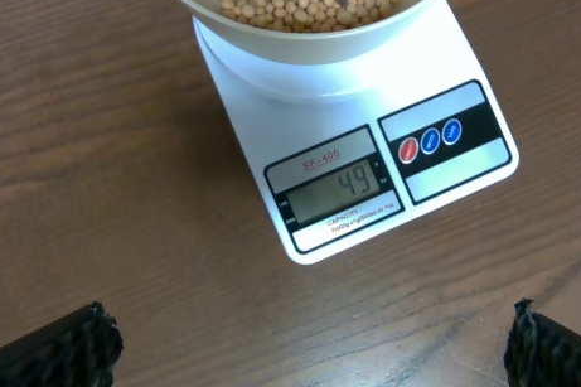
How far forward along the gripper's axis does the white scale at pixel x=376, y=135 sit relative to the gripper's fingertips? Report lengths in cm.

Something like 16.2 cm.

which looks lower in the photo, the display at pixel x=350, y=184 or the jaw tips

In the photo, the jaw tips appear lower than the display at pixel x=350, y=184.

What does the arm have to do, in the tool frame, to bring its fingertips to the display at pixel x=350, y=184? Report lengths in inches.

Move 0.8 in to the right, 1.2 in down and 5.8 in forward.

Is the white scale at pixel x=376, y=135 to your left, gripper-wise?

No

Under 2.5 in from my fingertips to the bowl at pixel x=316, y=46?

No

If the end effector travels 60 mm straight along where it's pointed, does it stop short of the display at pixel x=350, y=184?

Yes

